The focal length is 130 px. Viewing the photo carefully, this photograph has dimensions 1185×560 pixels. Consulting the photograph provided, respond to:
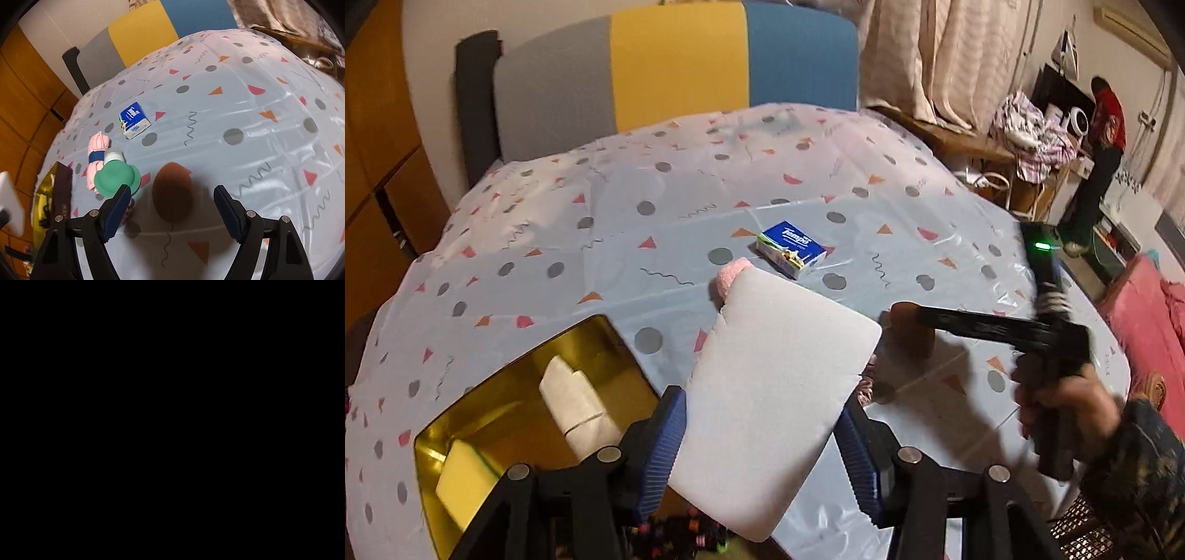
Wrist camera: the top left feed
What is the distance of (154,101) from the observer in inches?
11.43

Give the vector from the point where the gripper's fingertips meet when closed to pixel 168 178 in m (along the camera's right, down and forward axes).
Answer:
(-0.005, 0.001, 0.046)

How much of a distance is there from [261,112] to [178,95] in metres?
0.172

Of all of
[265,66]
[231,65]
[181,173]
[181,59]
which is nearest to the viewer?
[181,173]

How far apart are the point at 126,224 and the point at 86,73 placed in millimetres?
1062

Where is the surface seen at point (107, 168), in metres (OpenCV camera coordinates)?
(-0.096, 0.027, 0.181)

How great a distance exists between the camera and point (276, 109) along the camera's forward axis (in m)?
0.157

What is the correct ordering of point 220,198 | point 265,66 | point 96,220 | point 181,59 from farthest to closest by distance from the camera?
point 181,59, point 265,66, point 220,198, point 96,220

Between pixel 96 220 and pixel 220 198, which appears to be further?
pixel 220 198

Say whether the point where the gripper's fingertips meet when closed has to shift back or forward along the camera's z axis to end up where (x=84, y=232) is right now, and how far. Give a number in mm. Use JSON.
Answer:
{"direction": "back", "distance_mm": 78}

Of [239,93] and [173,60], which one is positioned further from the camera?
[173,60]

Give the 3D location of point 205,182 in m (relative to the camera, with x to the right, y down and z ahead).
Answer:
(0.041, 0.039, 0.156)

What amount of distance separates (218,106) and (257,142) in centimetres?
9.4

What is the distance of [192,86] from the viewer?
26.8 centimetres

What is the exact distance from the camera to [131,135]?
0.791 feet

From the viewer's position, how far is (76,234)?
0.055 metres

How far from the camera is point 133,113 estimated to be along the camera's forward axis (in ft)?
0.805

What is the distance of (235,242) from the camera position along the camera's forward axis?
0.347 ft

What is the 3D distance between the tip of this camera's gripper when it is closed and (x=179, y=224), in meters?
0.053

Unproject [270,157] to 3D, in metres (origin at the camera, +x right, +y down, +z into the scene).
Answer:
(0.126, 0.009, 0.136)

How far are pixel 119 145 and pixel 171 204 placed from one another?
0.525 feet

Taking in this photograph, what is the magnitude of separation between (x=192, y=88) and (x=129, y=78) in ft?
1.093

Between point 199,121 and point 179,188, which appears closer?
point 179,188

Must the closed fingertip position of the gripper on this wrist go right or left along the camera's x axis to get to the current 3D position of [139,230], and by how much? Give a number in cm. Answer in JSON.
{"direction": "left", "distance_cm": 4.4}

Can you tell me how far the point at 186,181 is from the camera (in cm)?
16.5

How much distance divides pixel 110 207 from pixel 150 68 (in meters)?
0.544

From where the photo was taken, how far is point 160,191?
0.171 metres
